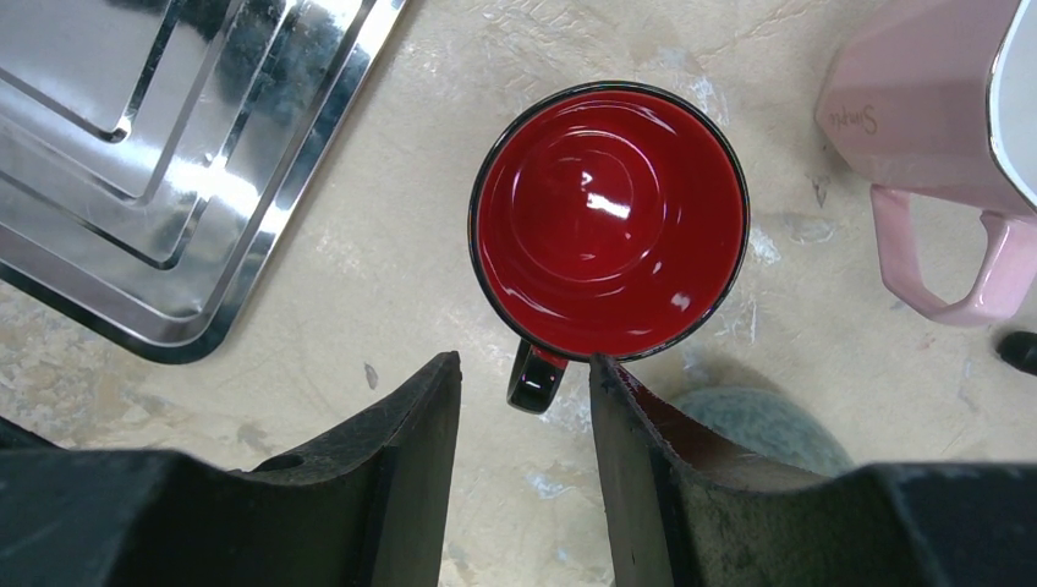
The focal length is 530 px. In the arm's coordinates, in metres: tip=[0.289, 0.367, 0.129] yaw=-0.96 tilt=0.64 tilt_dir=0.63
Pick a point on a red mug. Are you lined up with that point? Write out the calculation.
Red mug: at (613, 220)
Going straight down, the gripper lands at: (524, 356)
Offset right in the picture: about 0.036 m
Offset up in the picture: about 0.047 m
Picture right, in the arm's axes = (cos(yaw), sin(yaw)) = (cos(-0.96), sin(-0.96)) = (0.574, -0.819)
Picture up, in the arm's axes = (-sin(yaw), cos(yaw)) = (0.819, 0.574)
Move = offset right * picture right + offset up * picture up = 0.036 * (0.574, -0.819) + 0.047 * (0.819, 0.574) = (0.059, -0.003) m
Target = tip + move = (0.289, 0.367) + (0.059, -0.003) = (0.348, 0.364) m
Length of the move = sqrt(0.059^2 + (-0.003)^2) = 0.059 m
Lined up (within 0.02 m)? 0.059 >= 0.02, so no
